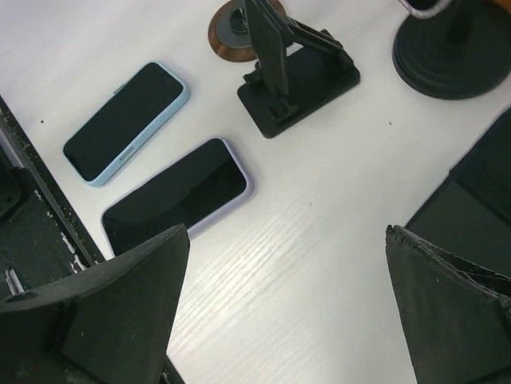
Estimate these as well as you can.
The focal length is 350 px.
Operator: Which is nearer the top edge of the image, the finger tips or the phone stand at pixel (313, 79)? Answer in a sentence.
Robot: The phone stand at pixel (313, 79) is closer to the top edge than the finger tips.
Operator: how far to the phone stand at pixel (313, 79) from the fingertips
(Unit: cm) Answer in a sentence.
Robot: The phone stand at pixel (313, 79) lies roughly 23.7 cm from the fingertips.
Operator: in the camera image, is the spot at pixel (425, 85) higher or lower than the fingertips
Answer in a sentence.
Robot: In the camera image, the spot at pixel (425, 85) appears higher than the fingertips.
